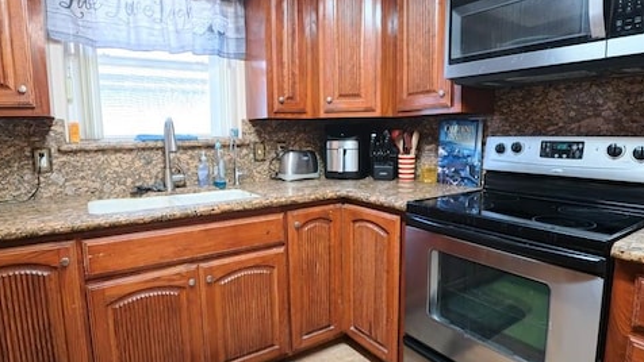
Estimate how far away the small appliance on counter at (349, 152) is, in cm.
239.1
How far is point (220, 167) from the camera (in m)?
2.230
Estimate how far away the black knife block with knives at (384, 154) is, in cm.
235.2
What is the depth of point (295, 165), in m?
2.391
